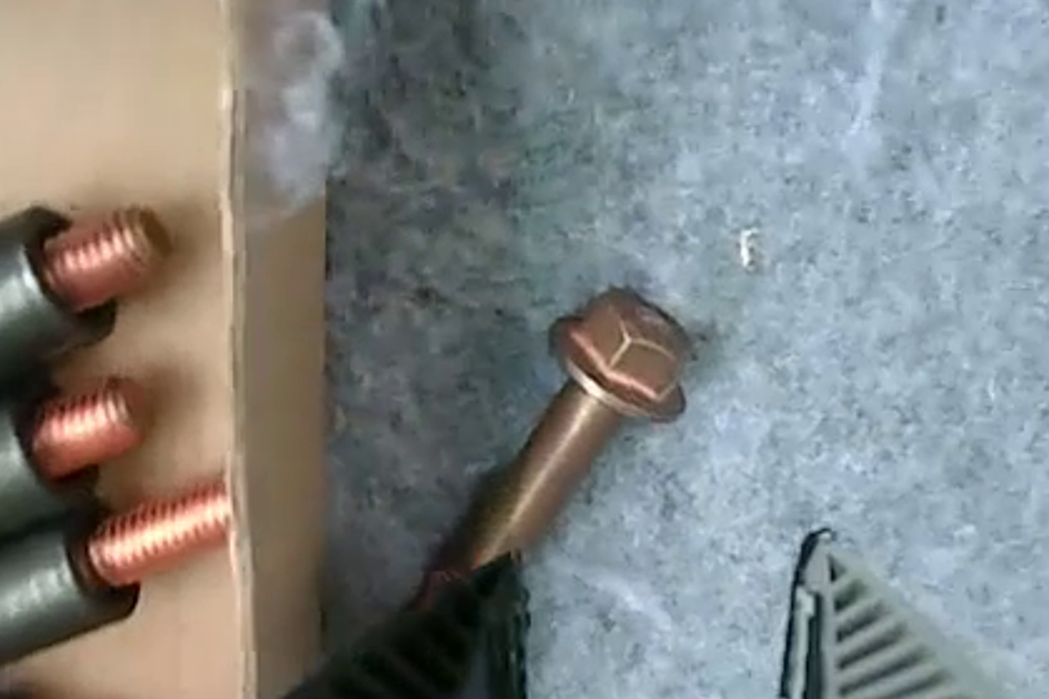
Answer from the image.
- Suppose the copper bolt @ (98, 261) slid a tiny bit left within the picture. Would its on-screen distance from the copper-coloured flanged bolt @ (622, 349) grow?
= yes
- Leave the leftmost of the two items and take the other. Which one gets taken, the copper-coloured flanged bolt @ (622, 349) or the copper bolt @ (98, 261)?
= the copper-coloured flanged bolt
